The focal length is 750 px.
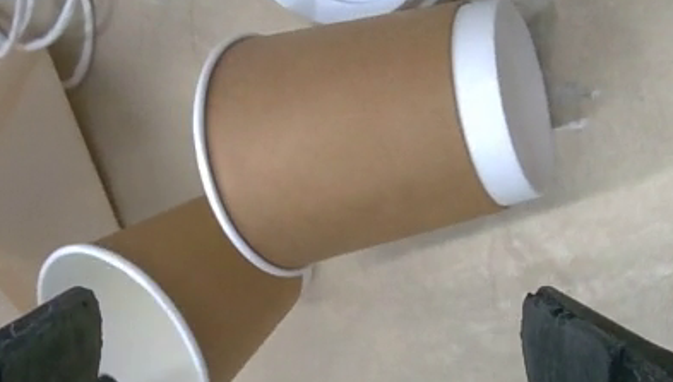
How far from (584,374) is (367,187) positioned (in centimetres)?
11.6

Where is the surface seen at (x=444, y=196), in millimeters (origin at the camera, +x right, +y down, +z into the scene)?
(32, 2, 220)

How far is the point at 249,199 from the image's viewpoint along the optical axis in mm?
232

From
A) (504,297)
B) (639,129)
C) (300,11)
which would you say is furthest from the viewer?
(504,297)

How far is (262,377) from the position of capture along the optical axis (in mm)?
389

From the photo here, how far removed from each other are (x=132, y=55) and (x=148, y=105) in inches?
0.95

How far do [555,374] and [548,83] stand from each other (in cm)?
14.8

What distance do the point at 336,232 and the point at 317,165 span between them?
0.024 metres

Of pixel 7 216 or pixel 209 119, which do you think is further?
pixel 7 216

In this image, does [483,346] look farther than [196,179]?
No

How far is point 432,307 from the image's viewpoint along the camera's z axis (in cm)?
31.5

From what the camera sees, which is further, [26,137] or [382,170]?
[26,137]

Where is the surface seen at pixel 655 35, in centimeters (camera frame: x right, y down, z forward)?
(9.8, -4.8, 23.3)

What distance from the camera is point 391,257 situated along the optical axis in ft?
1.037

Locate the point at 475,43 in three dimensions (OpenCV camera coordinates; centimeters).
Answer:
(3.8, -4.0, 20.7)

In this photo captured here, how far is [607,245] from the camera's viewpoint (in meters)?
0.265

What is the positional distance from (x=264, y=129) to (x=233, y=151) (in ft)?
0.040

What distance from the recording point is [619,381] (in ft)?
0.333

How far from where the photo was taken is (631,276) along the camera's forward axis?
26.4 centimetres

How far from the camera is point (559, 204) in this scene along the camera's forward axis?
10.58 inches

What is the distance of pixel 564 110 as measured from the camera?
0.839ft

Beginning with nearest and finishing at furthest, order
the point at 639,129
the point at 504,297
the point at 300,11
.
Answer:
the point at 639,129 → the point at 300,11 → the point at 504,297

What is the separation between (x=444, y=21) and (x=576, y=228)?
9.8 centimetres
